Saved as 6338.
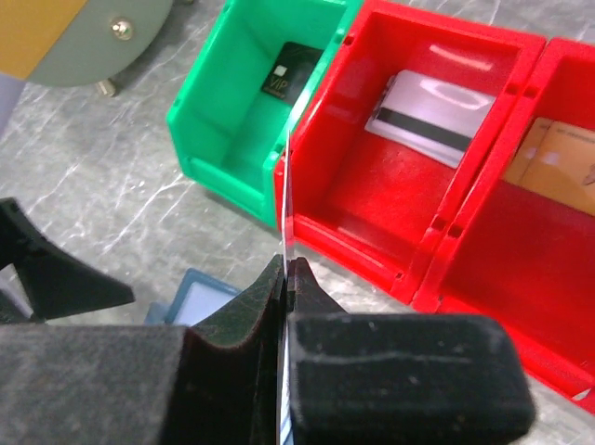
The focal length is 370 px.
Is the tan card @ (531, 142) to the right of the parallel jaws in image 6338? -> Yes
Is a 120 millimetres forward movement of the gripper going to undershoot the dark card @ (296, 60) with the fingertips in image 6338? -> Yes
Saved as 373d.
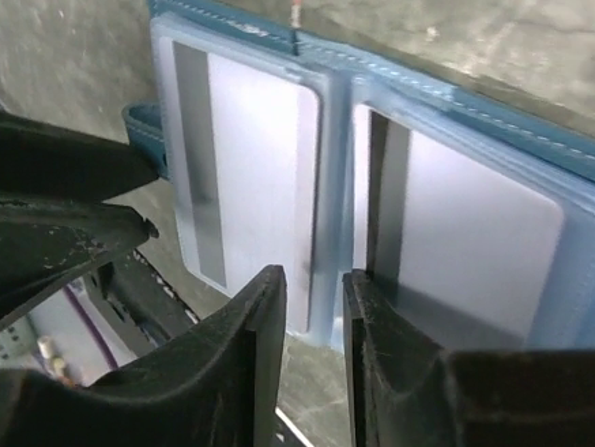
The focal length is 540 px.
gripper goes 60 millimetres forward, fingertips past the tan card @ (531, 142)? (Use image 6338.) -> No
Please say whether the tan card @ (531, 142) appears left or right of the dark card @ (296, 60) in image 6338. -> right
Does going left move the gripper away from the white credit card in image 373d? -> Yes
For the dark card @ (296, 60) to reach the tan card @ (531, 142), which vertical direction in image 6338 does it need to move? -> down
